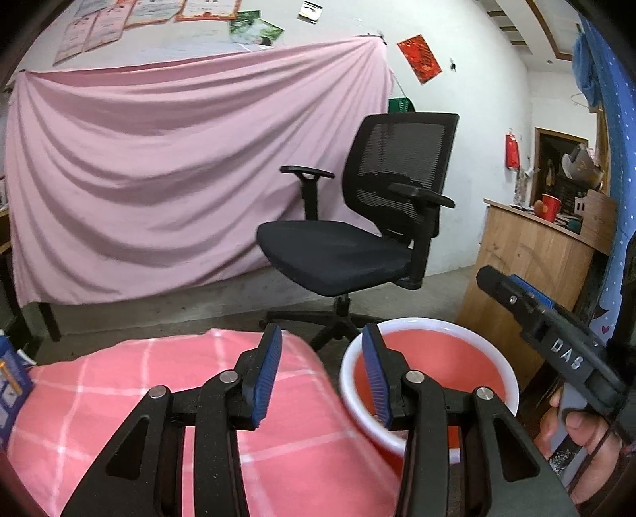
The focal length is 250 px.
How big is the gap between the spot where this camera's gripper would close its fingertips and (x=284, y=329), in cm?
99.0

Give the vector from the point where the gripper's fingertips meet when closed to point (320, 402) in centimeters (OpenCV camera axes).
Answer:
(0.1, 11.0, 10.7)

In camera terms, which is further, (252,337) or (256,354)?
(252,337)

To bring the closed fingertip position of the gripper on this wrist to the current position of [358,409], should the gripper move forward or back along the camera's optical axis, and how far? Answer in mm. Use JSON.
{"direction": "forward", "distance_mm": 114}

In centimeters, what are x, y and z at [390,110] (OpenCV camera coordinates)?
(35.9, -80.1, 100.9)

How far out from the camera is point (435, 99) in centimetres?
120.6

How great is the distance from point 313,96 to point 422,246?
80.3cm

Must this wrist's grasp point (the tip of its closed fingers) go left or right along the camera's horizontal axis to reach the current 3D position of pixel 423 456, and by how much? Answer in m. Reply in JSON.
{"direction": "right", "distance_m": 0.026}

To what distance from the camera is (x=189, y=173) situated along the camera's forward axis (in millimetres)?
768

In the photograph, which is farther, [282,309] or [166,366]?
[282,309]

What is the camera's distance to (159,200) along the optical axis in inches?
29.78

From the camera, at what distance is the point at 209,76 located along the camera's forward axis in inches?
25.44

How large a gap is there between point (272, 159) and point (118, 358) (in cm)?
90.4

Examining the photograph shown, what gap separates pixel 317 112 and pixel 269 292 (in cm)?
89.1

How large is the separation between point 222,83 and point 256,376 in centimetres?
103.2

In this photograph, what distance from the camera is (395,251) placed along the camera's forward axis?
703 mm

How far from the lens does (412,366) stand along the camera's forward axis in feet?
1.353

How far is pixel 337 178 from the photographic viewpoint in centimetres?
104.2

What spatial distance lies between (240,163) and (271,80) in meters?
0.383

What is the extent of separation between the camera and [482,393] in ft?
0.196

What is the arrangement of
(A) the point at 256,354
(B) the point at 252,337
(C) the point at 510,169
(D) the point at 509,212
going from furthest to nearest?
(C) the point at 510,169, (D) the point at 509,212, (B) the point at 252,337, (A) the point at 256,354

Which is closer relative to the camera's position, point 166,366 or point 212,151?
point 166,366

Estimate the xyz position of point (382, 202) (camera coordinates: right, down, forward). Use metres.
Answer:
(0.241, -0.251, 0.875)

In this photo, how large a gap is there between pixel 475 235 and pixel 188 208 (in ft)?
7.579

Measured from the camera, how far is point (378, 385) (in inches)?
3.12

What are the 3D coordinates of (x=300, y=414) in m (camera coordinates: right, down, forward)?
(-0.019, 0.148, 0.216)

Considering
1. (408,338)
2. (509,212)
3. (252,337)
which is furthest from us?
(509,212)
